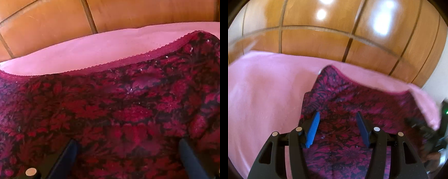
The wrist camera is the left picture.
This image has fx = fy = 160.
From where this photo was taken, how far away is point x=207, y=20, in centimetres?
36.8 cm
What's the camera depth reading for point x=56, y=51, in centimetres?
41.7 cm
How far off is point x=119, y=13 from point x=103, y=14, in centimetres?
4.6 cm
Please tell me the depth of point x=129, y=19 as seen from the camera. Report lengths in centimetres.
41.5 cm
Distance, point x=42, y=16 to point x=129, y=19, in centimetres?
27.2 cm
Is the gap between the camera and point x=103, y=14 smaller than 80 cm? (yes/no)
yes
